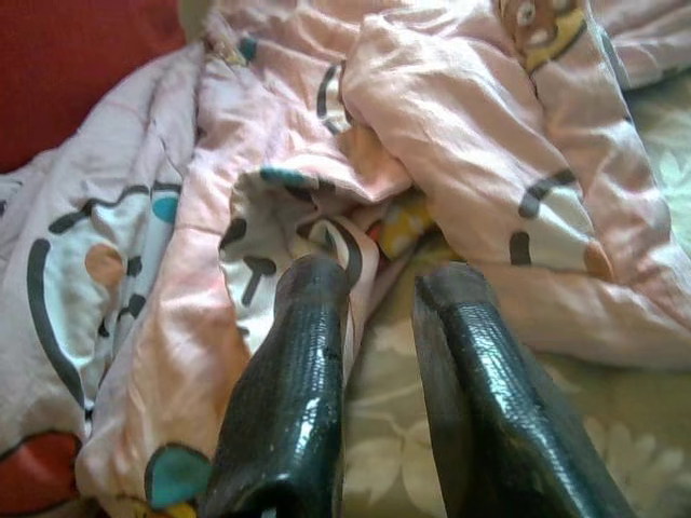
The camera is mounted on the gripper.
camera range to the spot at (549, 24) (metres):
0.27
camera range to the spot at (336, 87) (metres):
0.45
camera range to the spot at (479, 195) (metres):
0.24
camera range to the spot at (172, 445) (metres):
0.24
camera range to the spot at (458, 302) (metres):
0.07
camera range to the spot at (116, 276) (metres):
0.31
